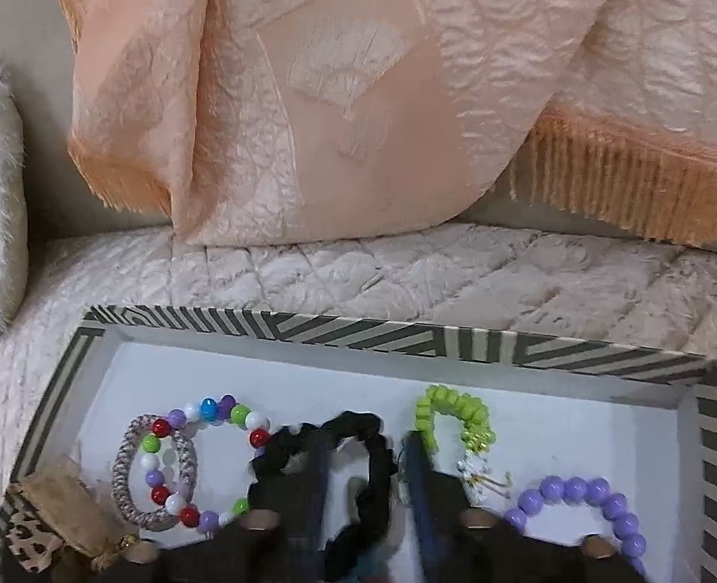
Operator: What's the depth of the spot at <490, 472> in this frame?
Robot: Close to 5.1 in.
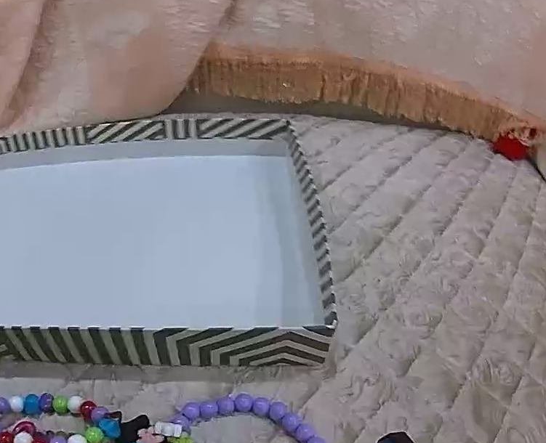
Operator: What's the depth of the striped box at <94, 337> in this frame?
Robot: Close to 8.1 in.
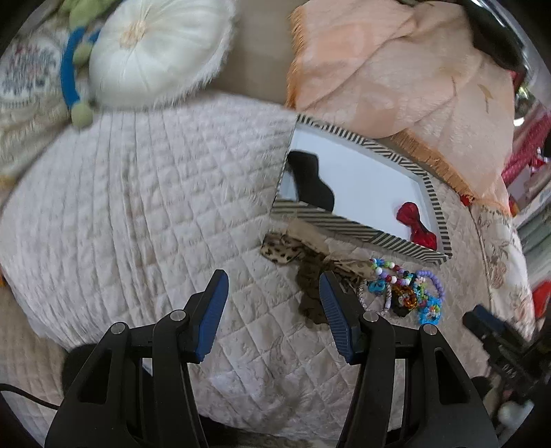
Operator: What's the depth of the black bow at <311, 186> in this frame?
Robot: Close to 10.8 in.
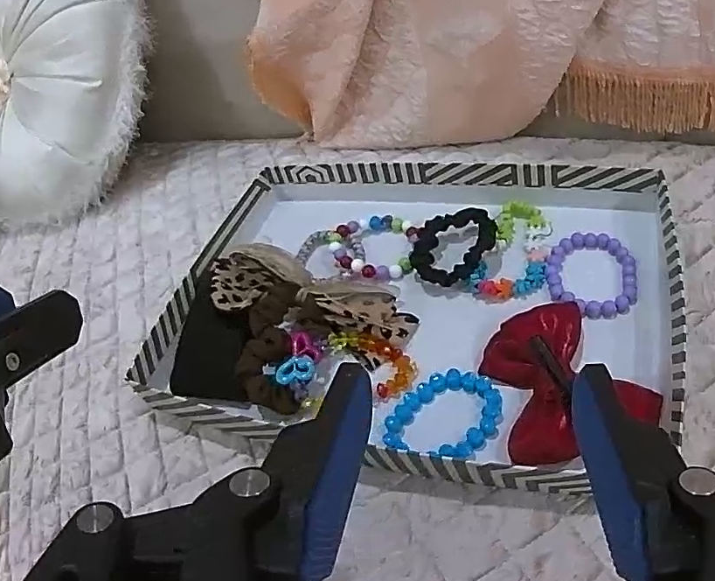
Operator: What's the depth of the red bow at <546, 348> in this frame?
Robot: Close to 10.9 in.
